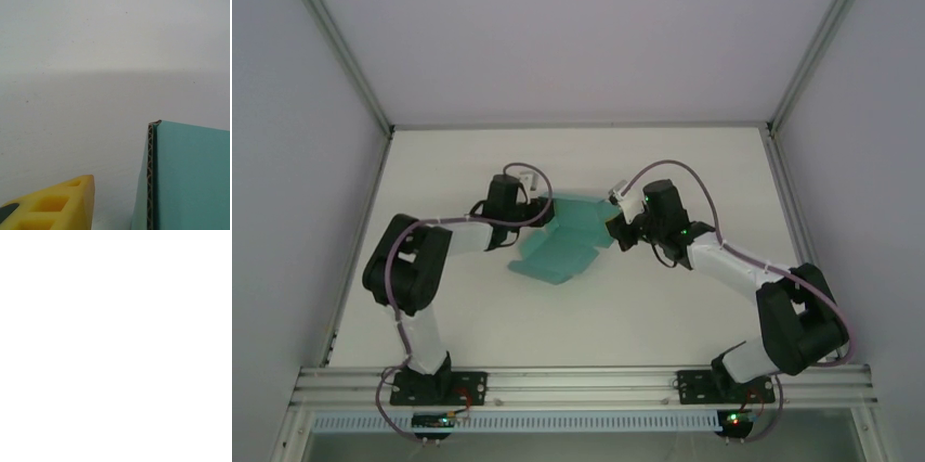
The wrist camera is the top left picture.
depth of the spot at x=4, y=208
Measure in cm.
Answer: 6.3
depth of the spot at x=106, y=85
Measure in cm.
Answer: 16.5
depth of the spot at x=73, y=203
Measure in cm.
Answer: 6.5
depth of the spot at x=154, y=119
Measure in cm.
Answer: 17.7
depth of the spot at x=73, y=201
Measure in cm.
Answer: 6.6
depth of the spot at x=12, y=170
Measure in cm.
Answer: 11.5
